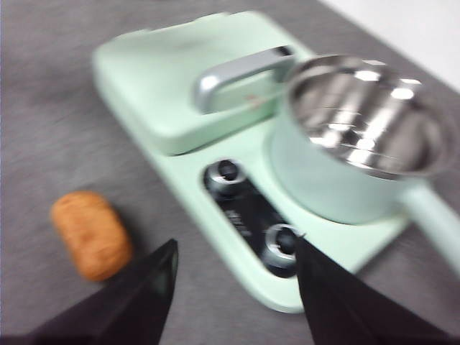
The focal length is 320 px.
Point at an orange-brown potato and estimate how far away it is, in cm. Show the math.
Location: (88, 226)
Edge pixels: (71, 193), (114, 274)
Size in pixels = sqrt((114 - 71)^2 + (274 - 193)^2) = 92 px
True size ≈ 8.8 cm
Distance = focal length * true size / size in pixels = 320 * 8.8 / 92 = 30.6 cm
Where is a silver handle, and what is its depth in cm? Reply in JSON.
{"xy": [278, 59], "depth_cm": 34.5}
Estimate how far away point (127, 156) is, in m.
0.393
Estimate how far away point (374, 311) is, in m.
0.074
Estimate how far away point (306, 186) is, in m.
0.307
